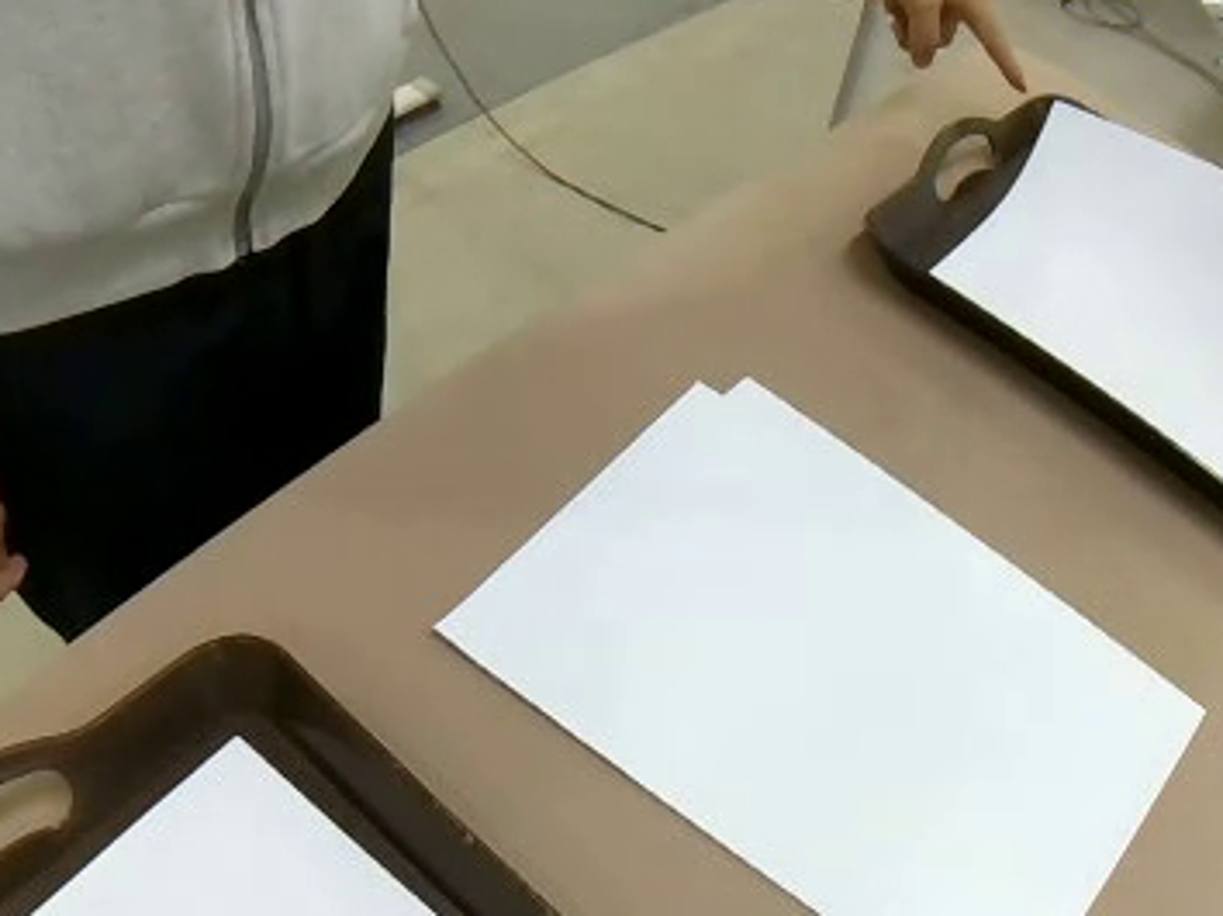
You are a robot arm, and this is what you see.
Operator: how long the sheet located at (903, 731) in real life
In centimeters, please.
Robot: about 30 centimeters
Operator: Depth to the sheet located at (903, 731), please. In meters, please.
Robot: about 0.55 meters
